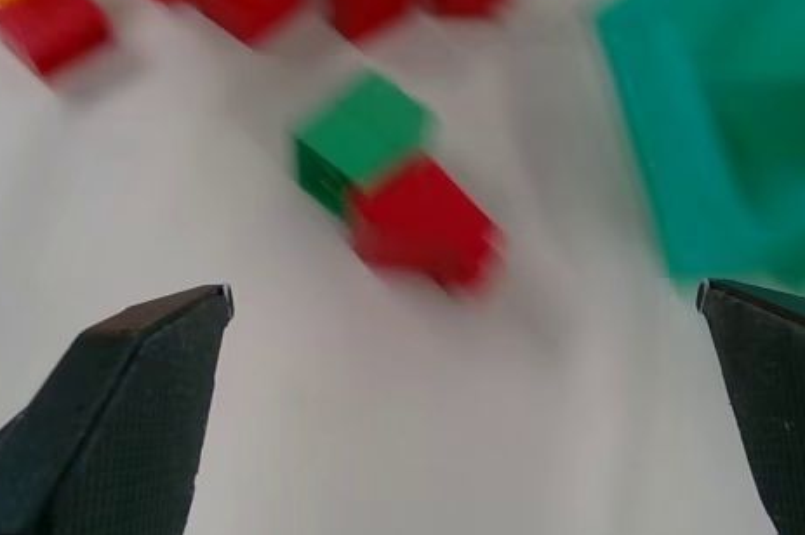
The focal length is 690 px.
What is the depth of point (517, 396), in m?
0.215
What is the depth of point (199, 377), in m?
0.090
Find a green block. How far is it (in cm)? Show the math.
Location: (374, 127)
Edges: (302, 188), (410, 97)
Size in pixels = sqrt((410 - 302)**2 + (188 - 97)**2) = 141 px
Real size ~ 4.7 cm
Distance from the camera = focal length * real size / size in pixels = 690 * 4.7 / 141 = 23.0 cm
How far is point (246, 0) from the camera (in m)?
0.246
